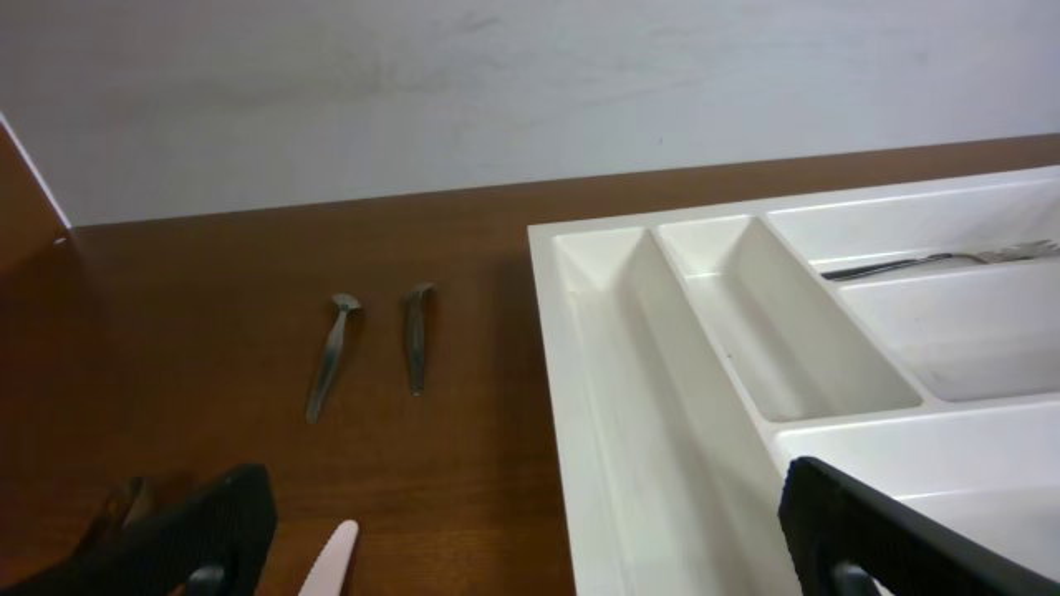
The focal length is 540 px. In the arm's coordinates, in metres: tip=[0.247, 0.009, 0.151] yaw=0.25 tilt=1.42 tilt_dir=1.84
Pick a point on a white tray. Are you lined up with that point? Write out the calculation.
White tray: at (873, 386)
Spot straight below the gripper: below the picture
Offset right in the picture: about 0.167 m
Offset up in the picture: about 0.145 m
Picture right, in the arm's axes = (cos(yaw), sin(yaw)) = (cos(0.25), sin(0.25)) = (0.969, 0.247)
Picture up, in the arm's axes = (-sin(yaw), cos(yaw)) = (-0.247, 0.969)
Move = offset right * picture right + offset up * picture up = 0.167 * (0.969, 0.247) + 0.145 * (-0.247, 0.969) = (0.126, 0.182) m
Target = tip + move = (0.247, 0.009) + (0.126, 0.182) = (0.373, 0.191) m
Distance to move = sqrt(0.126^2 + 0.182^2) = 0.221 m
Lined up (within 0.02 m)? 0.221 >= 0.02, so no
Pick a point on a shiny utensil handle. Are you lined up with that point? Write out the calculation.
Shiny utensil handle: at (333, 348)
Spot straight below the gripper: below the picture
Offset right in the picture: about -0.159 m
Offset up in the picture: about 0.242 m
Picture right, in the arm's axes = (cos(yaw), sin(yaw)) = (cos(0.25), sin(0.25)) = (0.969, 0.247)
Picture up, in the arm's axes = (-sin(yaw), cos(yaw)) = (-0.247, 0.969)
Move = offset right * picture right + offset up * picture up = -0.159 * (0.969, 0.247) + 0.242 * (-0.247, 0.969) = (-0.214, 0.195) m
Target = tip + move = (0.247, 0.009) + (-0.214, 0.195) = (0.033, 0.204) m
Distance to move = sqrt((-0.214)^2 + 0.195^2) = 0.290 m
Lined up (within 0.02 m)? 0.290 >= 0.02, so no
